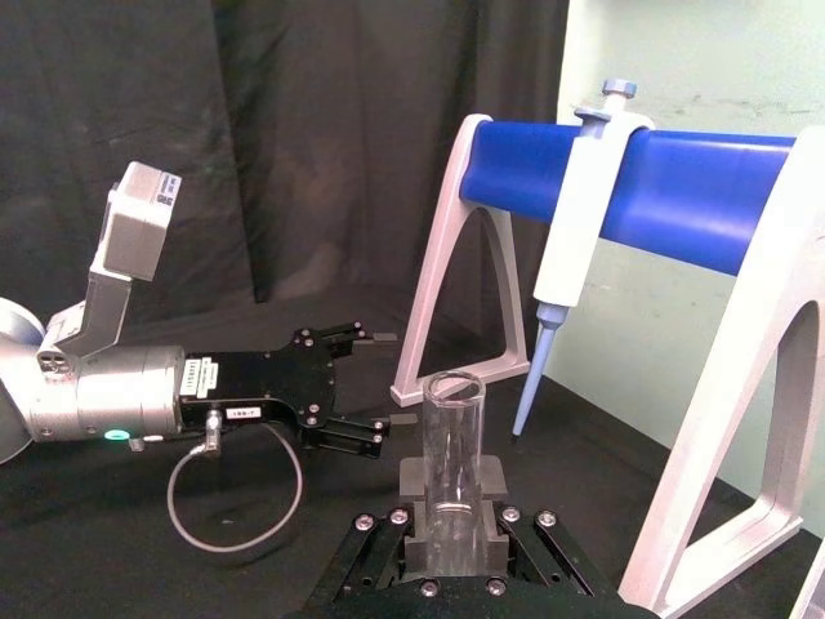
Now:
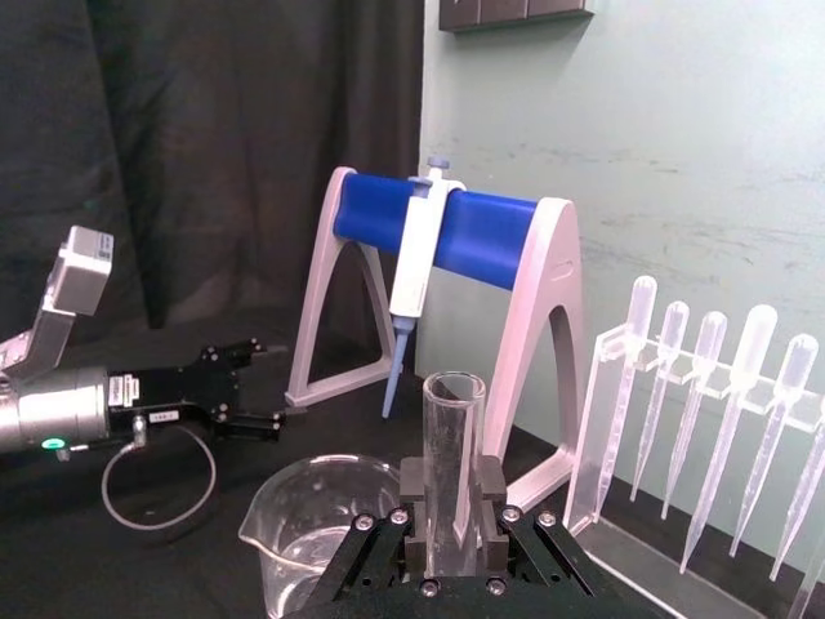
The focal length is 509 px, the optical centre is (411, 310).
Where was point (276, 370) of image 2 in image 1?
[381, 362]
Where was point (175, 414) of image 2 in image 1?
[257, 411]
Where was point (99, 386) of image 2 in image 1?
[170, 370]
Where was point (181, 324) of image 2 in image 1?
[285, 299]
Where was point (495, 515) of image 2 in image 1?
on the gripper
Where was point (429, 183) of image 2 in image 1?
[606, 118]
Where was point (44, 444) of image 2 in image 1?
[107, 435]
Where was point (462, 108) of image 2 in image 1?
[616, 56]
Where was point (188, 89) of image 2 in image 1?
[303, 40]
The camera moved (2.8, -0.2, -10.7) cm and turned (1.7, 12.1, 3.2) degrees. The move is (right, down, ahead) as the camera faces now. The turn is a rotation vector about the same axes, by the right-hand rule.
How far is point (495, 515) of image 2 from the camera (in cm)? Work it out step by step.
Same point in image 1: it moves with the camera, so can't triangulate
Depth ≈ 13.9 cm
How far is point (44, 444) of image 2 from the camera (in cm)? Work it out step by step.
Same point in image 1: (107, 435)
Lens distortion: small
Corrected for the turn = (107, 435) rotated by (-1.7, -12.1, -3.2) degrees = (-57, 497)
Parallax in x = -57 - 44 = -101 px
Pixels from centre = -57 - 411 = -468 px
Depth = (focal length · move right - pixels from centre · move ahead) / parallax = (509 · 2.8 - (-468) · (-10.7)) / (-101) = (1425.2 - 5007.6) / (-101) = -3582.4 / (-101) = 35.5 cm
